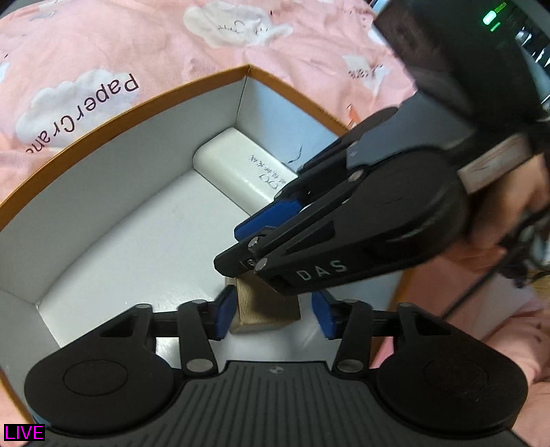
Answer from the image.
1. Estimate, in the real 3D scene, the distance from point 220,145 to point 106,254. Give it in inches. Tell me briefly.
It's about 6.3 inches.
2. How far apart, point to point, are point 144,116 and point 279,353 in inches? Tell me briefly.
About 8.9 inches.
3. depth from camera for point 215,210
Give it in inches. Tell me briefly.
10.1 inches from the camera.
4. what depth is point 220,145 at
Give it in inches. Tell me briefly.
Its depth is about 10.2 inches.
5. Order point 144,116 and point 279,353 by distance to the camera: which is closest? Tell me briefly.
It's point 144,116.
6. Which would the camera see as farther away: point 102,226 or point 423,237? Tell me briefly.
point 102,226
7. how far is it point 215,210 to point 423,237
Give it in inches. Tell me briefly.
Estimated: 8.7 inches.
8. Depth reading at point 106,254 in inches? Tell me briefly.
7.9 inches from the camera.
